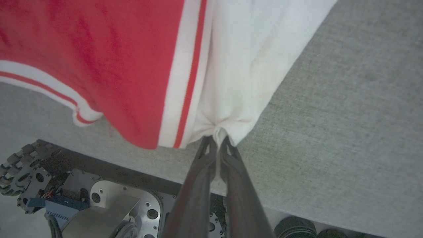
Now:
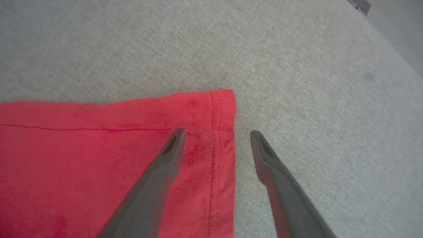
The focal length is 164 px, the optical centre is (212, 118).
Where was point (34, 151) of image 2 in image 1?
out of view
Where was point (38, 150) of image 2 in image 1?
out of view
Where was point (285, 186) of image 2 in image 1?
on the gripper
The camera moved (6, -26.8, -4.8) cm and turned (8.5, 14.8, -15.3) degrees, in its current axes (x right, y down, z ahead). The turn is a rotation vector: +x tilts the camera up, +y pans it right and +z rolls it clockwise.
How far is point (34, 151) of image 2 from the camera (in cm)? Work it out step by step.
Match in image 1: out of view, so can't triangulate
Depth by eye ~ 10.3 cm
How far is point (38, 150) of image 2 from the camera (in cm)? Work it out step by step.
Match in image 1: out of view, so can't triangulate
Depth by eye ~ 10.4 cm
